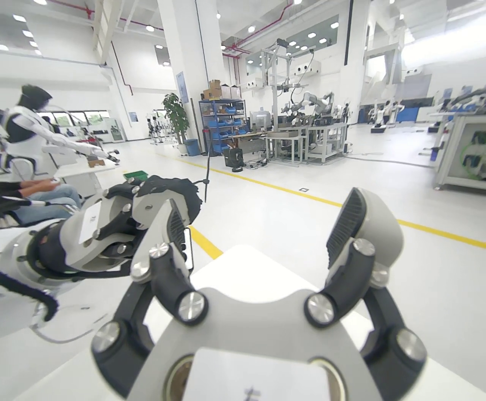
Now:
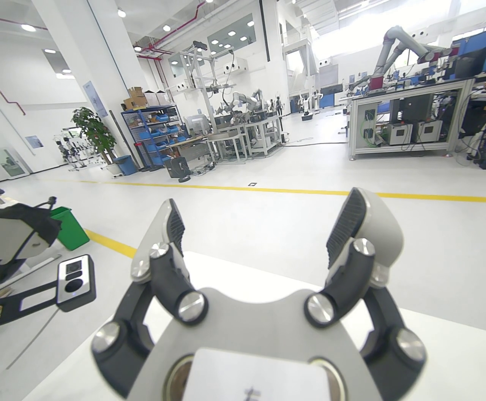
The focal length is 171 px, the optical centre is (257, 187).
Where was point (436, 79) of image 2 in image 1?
out of view
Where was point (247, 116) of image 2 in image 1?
[310, 119]
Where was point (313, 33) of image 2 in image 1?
[407, 37]
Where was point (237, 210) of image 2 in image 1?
[283, 213]
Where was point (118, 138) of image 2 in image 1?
[191, 122]
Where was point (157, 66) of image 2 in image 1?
[235, 64]
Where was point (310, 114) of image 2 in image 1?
[382, 126]
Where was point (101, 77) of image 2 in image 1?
[191, 70]
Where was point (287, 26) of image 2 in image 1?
[377, 28]
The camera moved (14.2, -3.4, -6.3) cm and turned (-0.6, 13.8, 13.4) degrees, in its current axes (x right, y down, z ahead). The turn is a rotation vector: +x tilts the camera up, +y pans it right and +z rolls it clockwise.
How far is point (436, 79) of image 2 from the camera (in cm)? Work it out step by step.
Same point in image 1: out of view, so can't triangulate
Estimated depth ~ 236.5 cm
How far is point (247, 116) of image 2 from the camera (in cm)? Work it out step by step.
Same point in image 1: (310, 119)
Lens distortion: small
Corrected for the turn = (310, 119) rotated by (0.6, -13.8, -13.4) degrees = (251, 114)
Disparity in x = 251 - 247 = 4 px, too small to triangulate
Estimated depth ~ 409.2 cm
